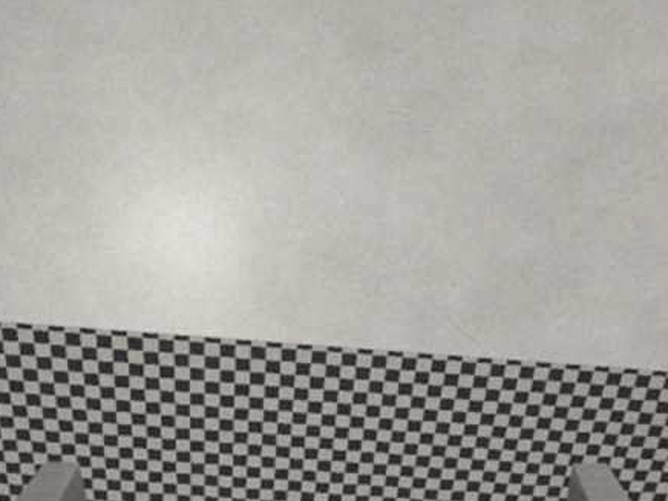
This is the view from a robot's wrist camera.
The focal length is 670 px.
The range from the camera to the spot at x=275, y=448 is 53.4 inches.
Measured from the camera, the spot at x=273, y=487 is 55.0 inches away.
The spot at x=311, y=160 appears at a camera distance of 12.8 inches.
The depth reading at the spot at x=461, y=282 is 13.7 inches.
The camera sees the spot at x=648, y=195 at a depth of 12.9 inches.
